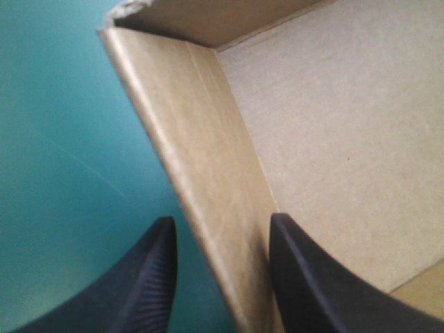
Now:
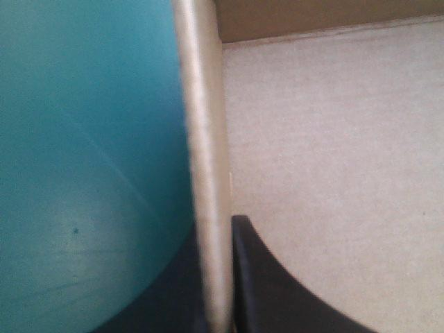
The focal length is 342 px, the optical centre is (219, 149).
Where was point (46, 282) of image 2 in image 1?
[59, 239]
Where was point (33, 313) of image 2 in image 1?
[54, 259]
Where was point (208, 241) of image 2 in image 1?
moved
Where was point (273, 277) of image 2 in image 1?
on the gripper
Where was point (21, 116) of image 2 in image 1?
[32, 149]
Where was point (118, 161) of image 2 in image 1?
[90, 162]
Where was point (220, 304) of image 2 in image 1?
moved
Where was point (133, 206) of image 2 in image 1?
[102, 184]
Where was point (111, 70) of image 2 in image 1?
[78, 115]
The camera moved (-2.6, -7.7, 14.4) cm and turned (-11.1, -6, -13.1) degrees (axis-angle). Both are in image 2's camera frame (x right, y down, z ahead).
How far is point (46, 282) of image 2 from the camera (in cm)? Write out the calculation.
In image 1: (59, 239)
Lens distortion: small
Without the rotation = (59, 239) rotated by (11.1, 6, 13.1) degrees = (96, 137)
Parallax in y = 137 - 282 = -145 px
Pixels from centre = 137 - 149 = -12 px
Depth = (focal length · move down - pixels from centre · move ahead) / parallax = (342 · (-7.7) - (-12) · 14.4) / (-145) = (-2633.4 - (-172.8)) / (-145) = -2460.6 / (-145) = 17.0 cm
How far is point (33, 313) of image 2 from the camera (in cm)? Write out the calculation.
In image 1: (54, 259)
Lens distortion: small
Without the rotation = (54, 259) rotated by (11.1, 6, 13.1) degrees = (89, 154)
Parallax in y = 154 - 313 = -159 px
Pixels from centre = 154 - 149 = 5 px
Depth = (focal length · move down - pixels from centre · move ahead) / parallax = (342 · (-7.7) - 5 · 14.4) / (-159) = (-2633.4 - 72) / (-159) = -2705.4 / (-159) = 17.0 cm
